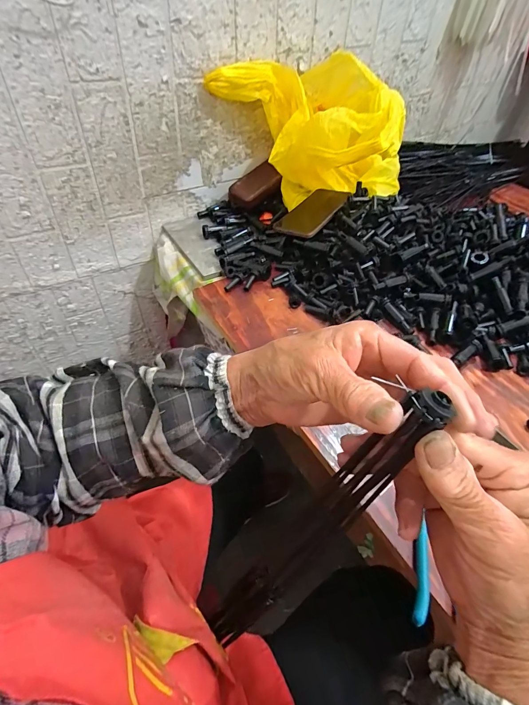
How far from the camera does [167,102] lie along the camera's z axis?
1.868ft

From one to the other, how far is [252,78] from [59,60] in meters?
0.283

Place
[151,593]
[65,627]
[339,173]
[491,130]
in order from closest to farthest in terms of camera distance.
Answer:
1. [65,627]
2. [151,593]
3. [339,173]
4. [491,130]

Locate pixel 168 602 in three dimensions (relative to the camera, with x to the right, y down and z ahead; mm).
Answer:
(-84, 220, 307)

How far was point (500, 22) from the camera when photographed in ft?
2.411

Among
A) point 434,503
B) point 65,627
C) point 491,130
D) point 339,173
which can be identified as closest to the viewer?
point 65,627

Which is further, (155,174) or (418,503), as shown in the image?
(155,174)

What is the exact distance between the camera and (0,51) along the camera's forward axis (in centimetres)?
44.5

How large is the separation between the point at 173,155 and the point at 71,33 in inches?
8.03

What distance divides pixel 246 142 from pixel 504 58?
25.67 inches

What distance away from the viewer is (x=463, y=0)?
71.5 cm

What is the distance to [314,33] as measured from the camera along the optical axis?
2.003 ft

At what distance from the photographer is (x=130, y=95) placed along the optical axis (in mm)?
539

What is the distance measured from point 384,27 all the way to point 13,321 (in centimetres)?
91.4

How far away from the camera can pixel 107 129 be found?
0.554m

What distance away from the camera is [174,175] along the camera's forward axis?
655 mm

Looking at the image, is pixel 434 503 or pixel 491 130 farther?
pixel 491 130

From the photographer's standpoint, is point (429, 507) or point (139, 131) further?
point (139, 131)

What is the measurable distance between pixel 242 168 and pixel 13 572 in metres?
0.725

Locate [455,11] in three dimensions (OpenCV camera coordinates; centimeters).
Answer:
(39.7, -71.2, 72.9)

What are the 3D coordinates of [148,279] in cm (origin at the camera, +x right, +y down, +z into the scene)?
(-25.6, -16.2, 77.5)

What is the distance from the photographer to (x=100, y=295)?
0.742 metres

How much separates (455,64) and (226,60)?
2.022ft
